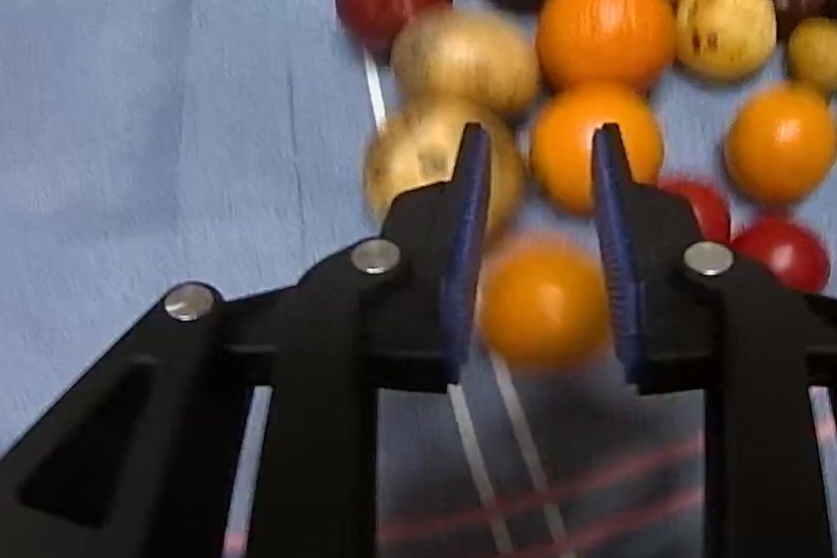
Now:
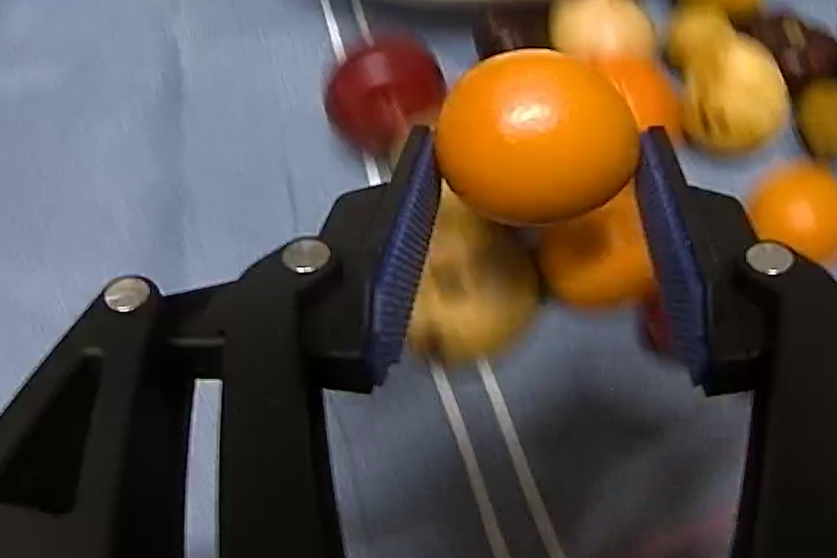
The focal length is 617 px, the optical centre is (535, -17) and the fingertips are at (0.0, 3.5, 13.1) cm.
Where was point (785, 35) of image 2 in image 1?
out of view
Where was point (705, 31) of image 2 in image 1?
out of view
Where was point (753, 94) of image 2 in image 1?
[744, 22]
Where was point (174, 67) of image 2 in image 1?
out of view
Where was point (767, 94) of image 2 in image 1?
[757, 24]
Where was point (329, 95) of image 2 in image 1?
out of view
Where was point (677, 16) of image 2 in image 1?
out of view
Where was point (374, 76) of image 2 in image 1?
out of view
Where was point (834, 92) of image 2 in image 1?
[823, 29]
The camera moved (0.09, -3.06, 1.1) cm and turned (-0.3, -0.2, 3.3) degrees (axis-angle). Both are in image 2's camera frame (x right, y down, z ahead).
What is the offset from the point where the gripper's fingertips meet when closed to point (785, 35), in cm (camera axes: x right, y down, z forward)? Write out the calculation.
Match in image 1: out of view, so can't triangulate
Depth by eye ~ 22.3 cm
Right of the camera ~ 9.6 cm
Down from the camera ~ 2.0 cm
Offset = (right, down, depth) - fingertips = (9.6, 2.0, 22.3) - (0.0, 3.5, 13.1) = (9.6, -1.5, 9.2) cm
Between the fingers? no
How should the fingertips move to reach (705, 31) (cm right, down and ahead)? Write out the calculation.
Match in image 1: out of view, so can't triangulate
Depth by eye ~ 22.5 cm
Right of the camera ~ 6.4 cm
Down from the camera ~ 1.8 cm
Offset = (right, down, depth) - fingertips = (6.4, 1.8, 22.5) - (0.0, 3.5, 13.1) = (6.4, -1.7, 9.4) cm
Between the fingers? no
